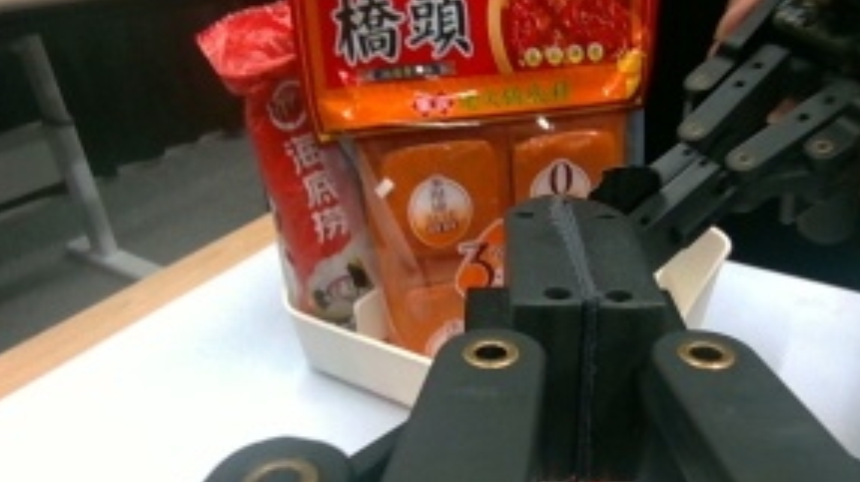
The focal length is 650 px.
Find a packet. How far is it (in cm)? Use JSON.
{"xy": [247, 43], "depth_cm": 29.3}
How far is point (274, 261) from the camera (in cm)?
51.7
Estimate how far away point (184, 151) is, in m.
2.412
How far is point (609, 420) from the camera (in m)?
0.091
